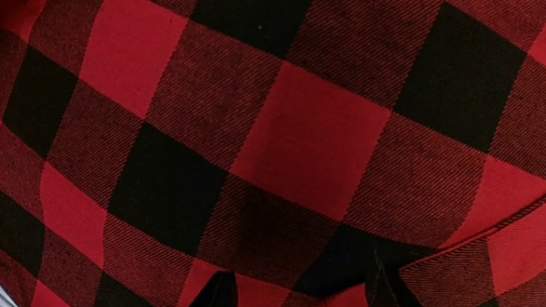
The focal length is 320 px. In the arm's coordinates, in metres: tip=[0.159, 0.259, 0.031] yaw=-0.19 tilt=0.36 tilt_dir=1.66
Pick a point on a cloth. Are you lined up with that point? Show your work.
Cloth: at (282, 93)
Spot straight below the gripper: (297, 263)
Gap right in the picture ≈ -0.004 m
Gap up in the picture ≈ 0.060 m
Picture right, in the arm's axes = (cos(yaw), sin(yaw)) = (cos(-0.19), sin(-0.19)) = (0.982, -0.189)
Picture up, in the arm's axes = (-sin(yaw), cos(yaw)) = (0.189, 0.982)
Move = gap right · picture right + gap up · picture up = -0.004 · (0.982, -0.189) + 0.060 · (0.189, 0.982) = (0.007, 0.060) m
New position = tip + move = (0.159, 0.259) + (0.007, 0.060) = (0.166, 0.319) m
Distance to move = √(0.007² + 0.060²) = 0.060 m
Lined up (within 0.02 m)? 0.060 ≥ 0.02, so no
